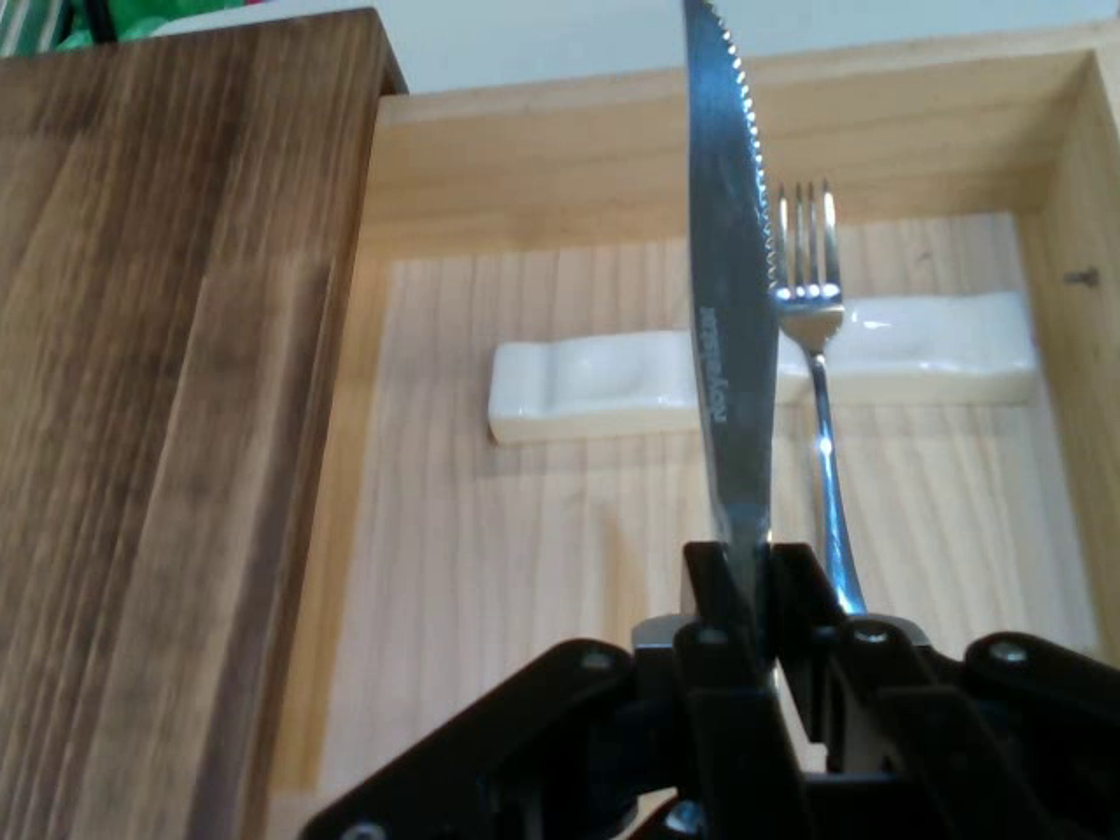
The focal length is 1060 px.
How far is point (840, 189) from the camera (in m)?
0.460
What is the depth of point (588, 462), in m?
0.447
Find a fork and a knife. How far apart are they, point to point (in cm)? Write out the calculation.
Fork: at (807, 298), depth ≈ 43.7 cm
Knife: at (728, 219), depth ≈ 17.5 cm
Difference across the image ≈ 7.6 cm
Depth difference = 43.7 - 17.5 = 26.2 cm
Straight-line distance = sqrt(difference across the image^2 + depth difference^2) = sqrt(7.6^2 + 26.2^2) = 27.3 cm
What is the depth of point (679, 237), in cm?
49.3
